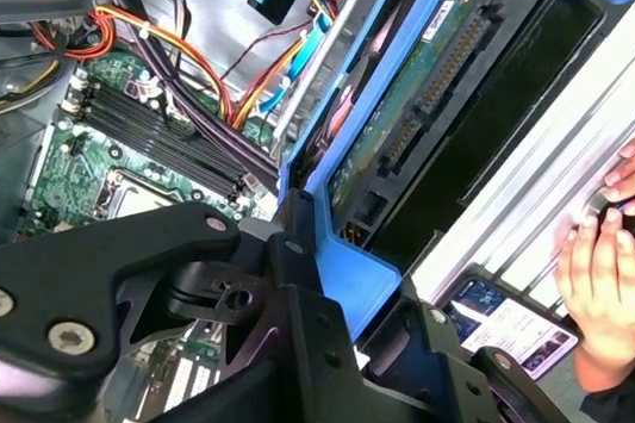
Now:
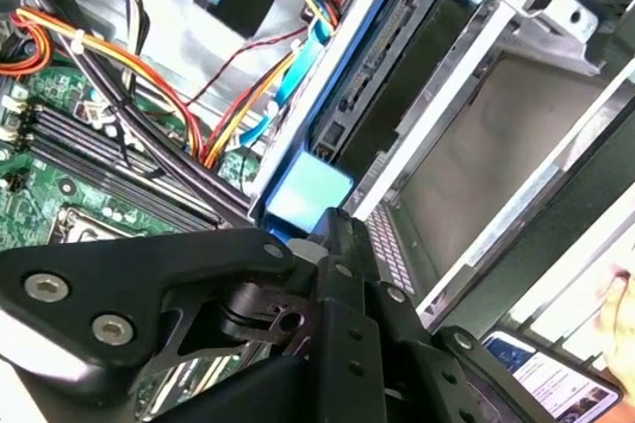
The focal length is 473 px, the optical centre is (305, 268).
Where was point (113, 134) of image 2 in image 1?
[156, 106]
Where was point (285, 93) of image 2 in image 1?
[296, 70]
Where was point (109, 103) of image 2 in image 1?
[160, 77]
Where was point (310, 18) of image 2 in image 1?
[314, 13]
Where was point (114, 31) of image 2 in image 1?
[157, 24]
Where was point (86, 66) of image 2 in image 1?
[146, 48]
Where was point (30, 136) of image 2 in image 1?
[88, 109]
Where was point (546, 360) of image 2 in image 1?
[514, 306]
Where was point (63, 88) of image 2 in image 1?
[116, 70]
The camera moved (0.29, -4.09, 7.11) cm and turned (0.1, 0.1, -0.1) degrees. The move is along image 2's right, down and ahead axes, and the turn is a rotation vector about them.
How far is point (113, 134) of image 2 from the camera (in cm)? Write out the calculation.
Match in image 1: (156, 106)
Lens distortion: small
With the camera's turn undone = (156, 106) rotated by (-0.1, -0.1, 0.1) degrees = (155, 107)
Shift in x = 155 - 113 = 42 px
Pixels from centre = 155 - 305 = -150 px
Depth = (focal length · move right - pixels from centre · move ahead) / shift = (473 · 0.29 - (-150) · 7.11) / 42 = (137.17 - (-1066.5)) / 42 = 1203.67 / 42 = 28.7 cm
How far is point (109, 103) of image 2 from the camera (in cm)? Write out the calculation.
Match in image 1: (160, 77)
Lens distortion: small
With the camera's turn undone = (160, 77) rotated by (-0.1, -0.1, 0.1) degrees = (160, 78)
Shift in x = 160 - 109 = 51 px
Pixels from centre = 160 - 305 = -145 px
Depth = (focal length · move right - pixels from centre · move ahead) / shift = (473 · 0.29 - (-145) · 7.11) / 51 = (137.17 - (-1030.95)) / 51 = 1168.12 / 51 = 22.9 cm
